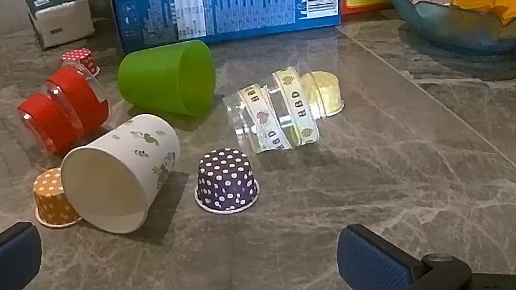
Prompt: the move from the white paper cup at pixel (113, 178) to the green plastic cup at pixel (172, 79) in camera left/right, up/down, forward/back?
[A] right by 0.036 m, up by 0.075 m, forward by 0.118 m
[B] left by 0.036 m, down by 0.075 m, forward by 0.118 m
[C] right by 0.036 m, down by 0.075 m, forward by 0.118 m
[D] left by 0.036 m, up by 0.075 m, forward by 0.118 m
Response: A

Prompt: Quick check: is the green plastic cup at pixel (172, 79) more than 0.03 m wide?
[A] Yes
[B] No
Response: A

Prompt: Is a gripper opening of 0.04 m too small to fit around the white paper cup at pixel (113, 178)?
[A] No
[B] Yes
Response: B

